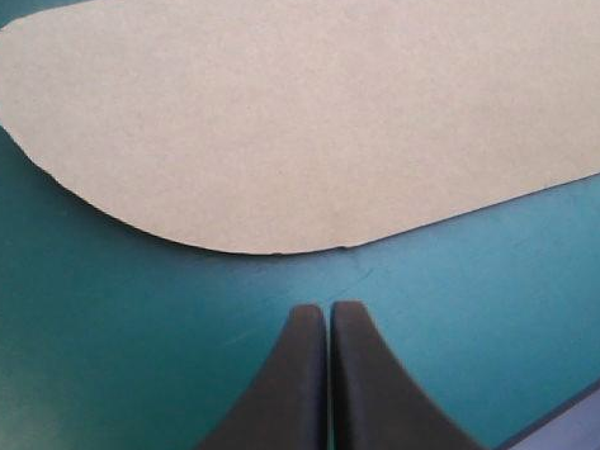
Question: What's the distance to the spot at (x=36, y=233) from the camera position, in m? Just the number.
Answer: 0.197

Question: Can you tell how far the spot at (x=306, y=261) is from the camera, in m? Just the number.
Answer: 0.201

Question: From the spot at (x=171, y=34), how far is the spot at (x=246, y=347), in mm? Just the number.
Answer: 105

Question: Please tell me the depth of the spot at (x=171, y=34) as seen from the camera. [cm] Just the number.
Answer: 20.7

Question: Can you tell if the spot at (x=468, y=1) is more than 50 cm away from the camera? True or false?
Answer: False.

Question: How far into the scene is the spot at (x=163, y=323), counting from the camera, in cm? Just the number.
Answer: 19.6

